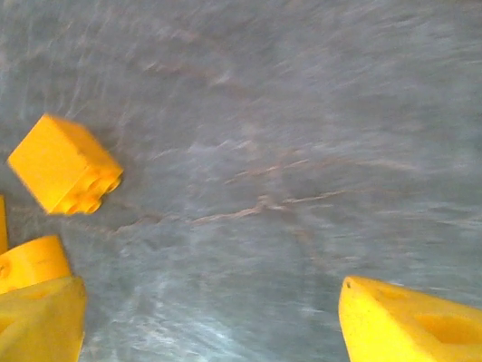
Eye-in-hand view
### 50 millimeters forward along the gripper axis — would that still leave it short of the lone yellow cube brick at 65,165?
yep

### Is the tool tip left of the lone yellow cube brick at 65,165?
nope

